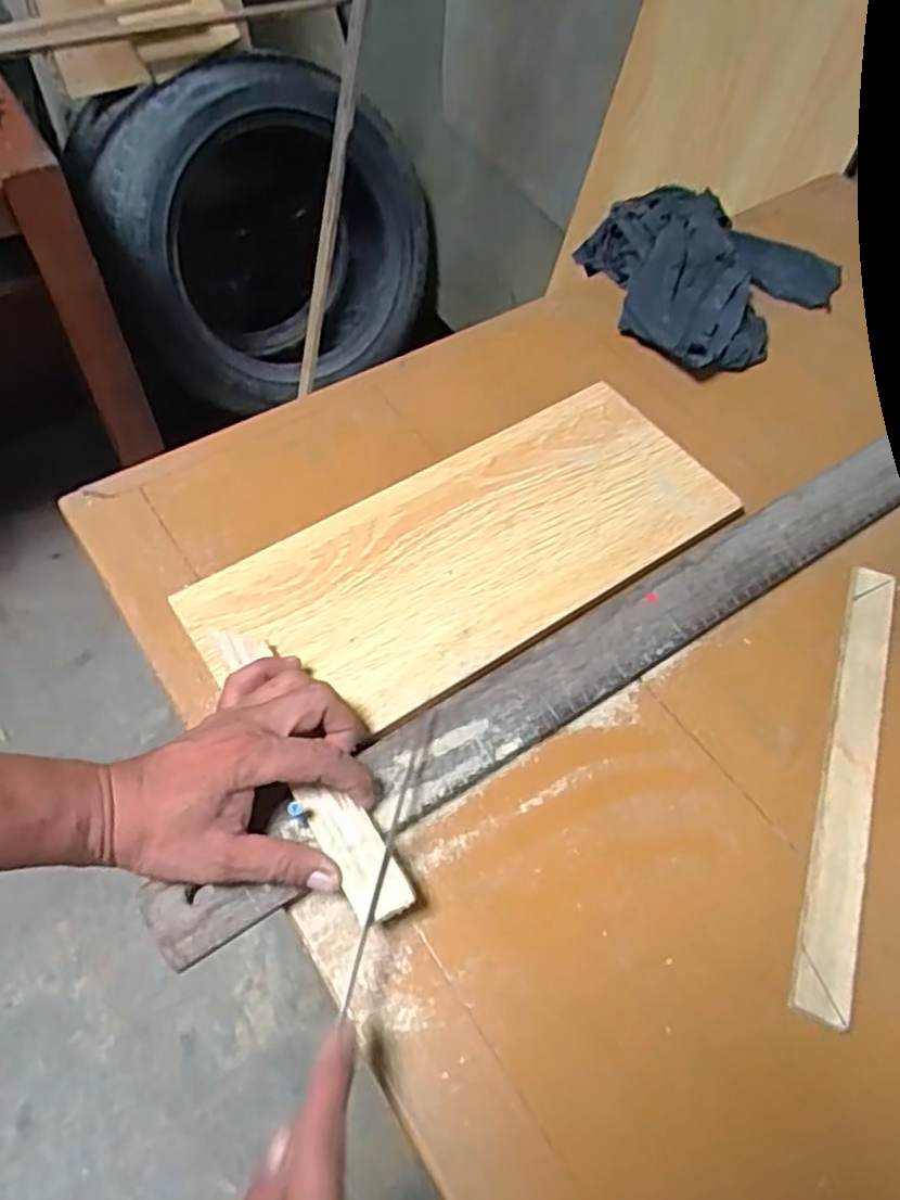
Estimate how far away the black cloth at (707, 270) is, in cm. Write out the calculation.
Edges: (620, 201), (813, 311)
Real size ≈ 20.3 cm
Size in pixels = √((813 − 620)² + (311 − 201)²) = 222 px
Focal length ≈ 790 px
Distance from the camera = focal length × real size / size in pixels = 790 × 20.3 / 222 = 72.2 cm
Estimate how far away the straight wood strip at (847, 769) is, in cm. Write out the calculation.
Edges: (874, 569), (818, 1022)
Real size ≈ 26.7 cm
Size in pixels = √((874 − 818)² + (1022 − 569)²) = 456 px
Distance from the camera = focal length × real size / size in pixels = 790 × 26.7 / 456 = 46.3 cm
